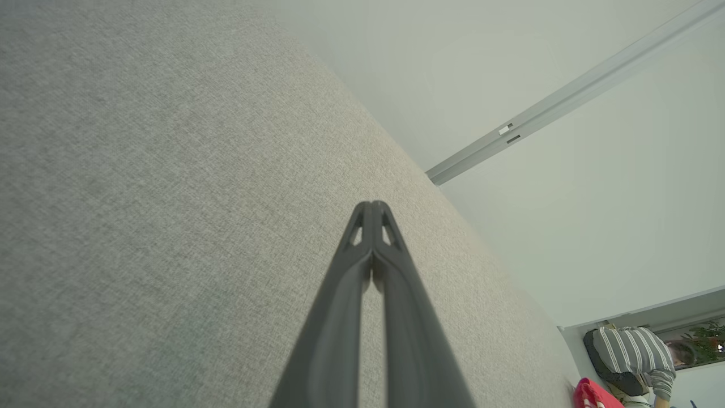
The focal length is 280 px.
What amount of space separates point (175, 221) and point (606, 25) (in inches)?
28.51

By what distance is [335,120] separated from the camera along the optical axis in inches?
11.64

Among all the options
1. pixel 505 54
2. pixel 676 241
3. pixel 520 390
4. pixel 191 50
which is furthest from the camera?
pixel 676 241

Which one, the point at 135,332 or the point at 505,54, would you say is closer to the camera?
the point at 135,332

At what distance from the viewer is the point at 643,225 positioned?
0.748m

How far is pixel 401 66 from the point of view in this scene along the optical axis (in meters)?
0.628

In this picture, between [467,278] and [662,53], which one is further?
[662,53]

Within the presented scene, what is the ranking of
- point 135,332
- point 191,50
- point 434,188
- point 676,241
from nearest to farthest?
1. point 135,332
2. point 191,50
3. point 434,188
4. point 676,241

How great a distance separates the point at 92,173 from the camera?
11.9 cm

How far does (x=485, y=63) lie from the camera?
0.582 m

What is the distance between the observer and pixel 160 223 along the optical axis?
0.428 feet

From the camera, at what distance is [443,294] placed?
27.9 cm

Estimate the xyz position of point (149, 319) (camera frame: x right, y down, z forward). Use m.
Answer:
(-0.090, 0.051, 0.112)

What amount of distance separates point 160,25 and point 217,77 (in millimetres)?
51

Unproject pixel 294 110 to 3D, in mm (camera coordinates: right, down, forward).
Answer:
(-63, -78, 249)

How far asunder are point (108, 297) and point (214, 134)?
0.351 ft

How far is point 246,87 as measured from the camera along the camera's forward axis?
0.218 meters

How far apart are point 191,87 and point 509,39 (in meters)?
0.591

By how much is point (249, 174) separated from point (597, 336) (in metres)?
2.643

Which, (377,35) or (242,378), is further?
(377,35)

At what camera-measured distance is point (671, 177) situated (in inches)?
25.31

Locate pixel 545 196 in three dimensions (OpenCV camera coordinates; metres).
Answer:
(0.500, -0.005, 0.770)

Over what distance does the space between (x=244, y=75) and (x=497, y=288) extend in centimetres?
40.9
